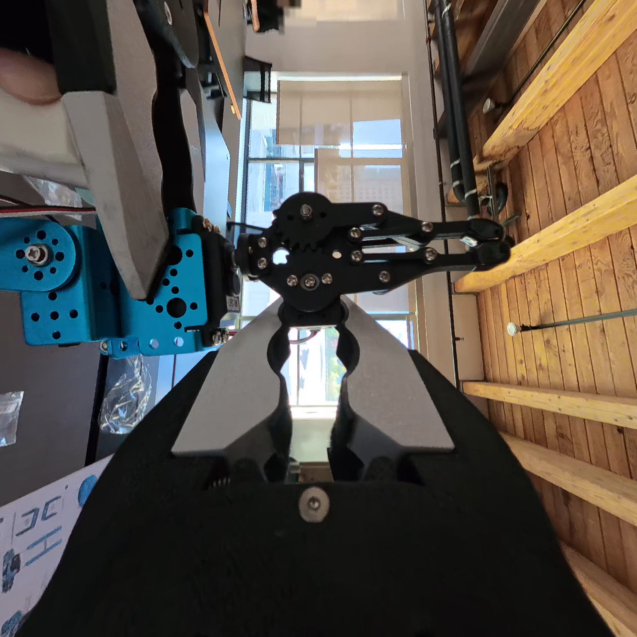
Please give distance of pixel (x=576, y=172) from the blue bracket located at (x=103, y=310). I need it in metres.
Answer: 3.10 meters
The blue bracket located at (x=103, y=310): less than 0.06 meters from camera?
Answer: No
Estimate depth: pixel (x=375, y=301). I need it in metres.
Answer: 3.70 meters
How much distance lies between pixel (x=223, y=401) and pixel (x=607, y=487), point to point (metres)?
Answer: 2.56 meters
Quick one: depth of pixel (x=228, y=430) (metres)?
Answer: 0.07 meters
how far away is pixel (x=607, y=487) from the camera in this shot
I need it in metres.
Answer: 1.62 meters
Is it more than 4 meters from the camera to pixel (x=576, y=172)?
Answer: No
